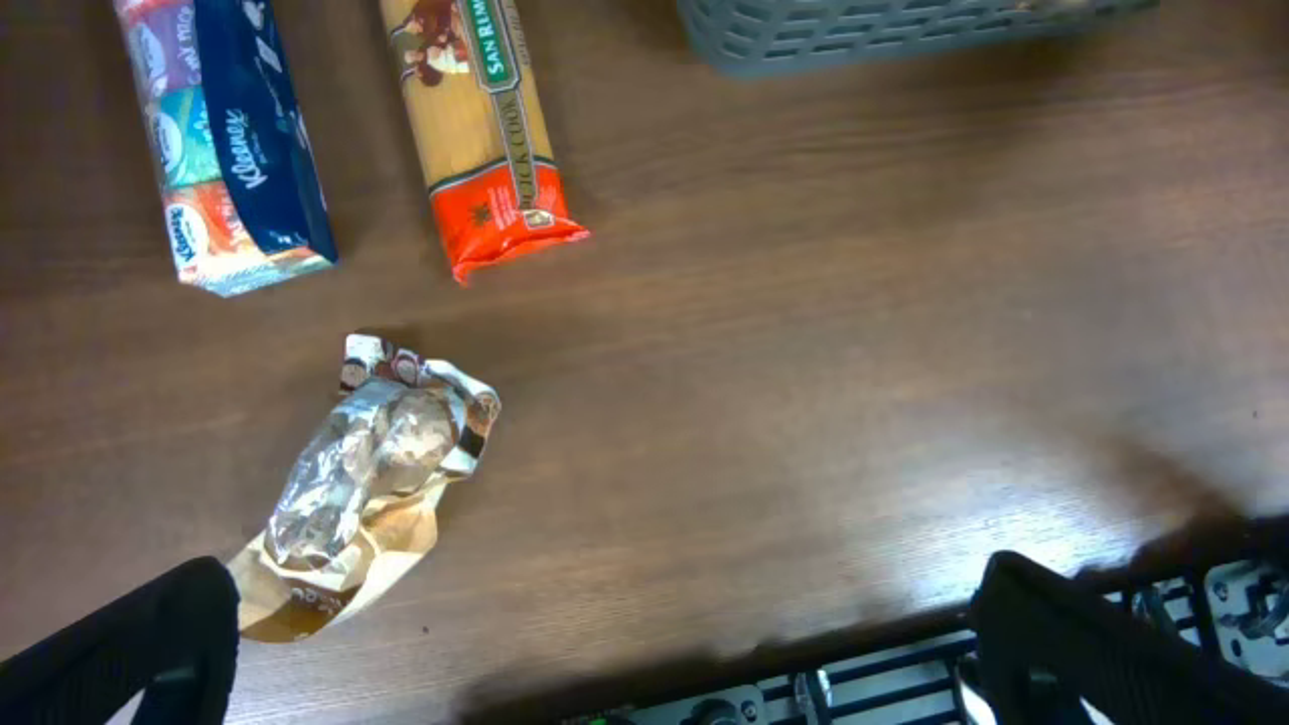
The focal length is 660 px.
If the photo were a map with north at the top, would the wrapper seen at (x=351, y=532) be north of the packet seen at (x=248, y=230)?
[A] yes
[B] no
B
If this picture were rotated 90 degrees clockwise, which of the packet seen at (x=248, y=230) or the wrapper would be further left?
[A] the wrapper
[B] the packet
A
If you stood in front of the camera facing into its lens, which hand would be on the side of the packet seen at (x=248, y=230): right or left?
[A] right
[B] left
A
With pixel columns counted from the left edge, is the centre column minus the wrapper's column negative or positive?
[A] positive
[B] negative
A
